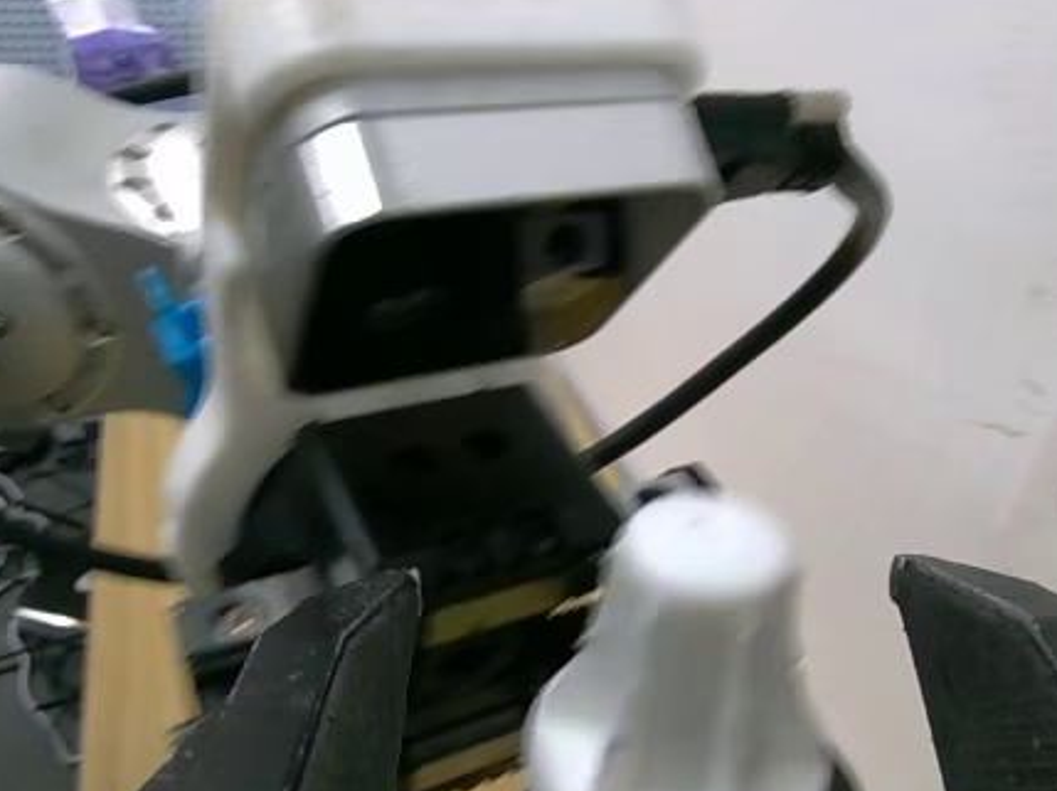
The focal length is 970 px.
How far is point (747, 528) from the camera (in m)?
0.09
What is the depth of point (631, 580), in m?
0.08
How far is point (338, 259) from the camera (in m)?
0.09
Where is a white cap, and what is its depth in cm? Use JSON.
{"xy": [673, 757], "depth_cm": 8.8}
